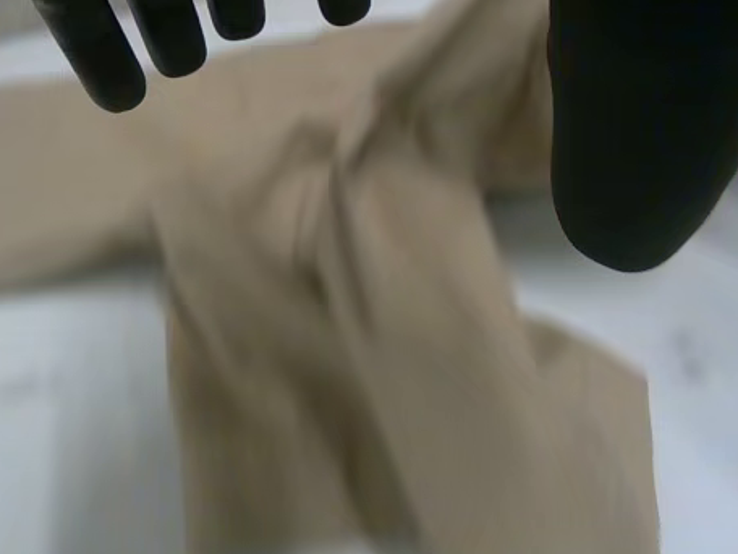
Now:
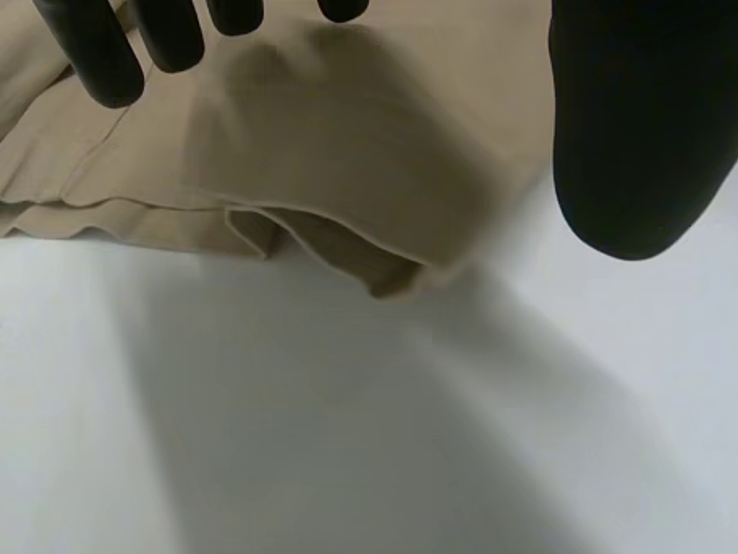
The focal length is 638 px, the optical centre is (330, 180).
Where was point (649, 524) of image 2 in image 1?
out of view
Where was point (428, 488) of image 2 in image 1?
out of view
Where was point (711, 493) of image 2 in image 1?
out of view
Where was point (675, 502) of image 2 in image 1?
out of view
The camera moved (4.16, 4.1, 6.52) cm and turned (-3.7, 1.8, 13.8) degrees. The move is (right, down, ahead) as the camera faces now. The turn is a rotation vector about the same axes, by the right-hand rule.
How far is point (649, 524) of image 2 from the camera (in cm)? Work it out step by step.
Same point in image 1: out of view, so can't triangulate
Depth by eye: about 12.4 cm
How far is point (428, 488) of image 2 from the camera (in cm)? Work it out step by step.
Same point in image 1: out of view, so can't triangulate
Depth by eye: about 14.2 cm
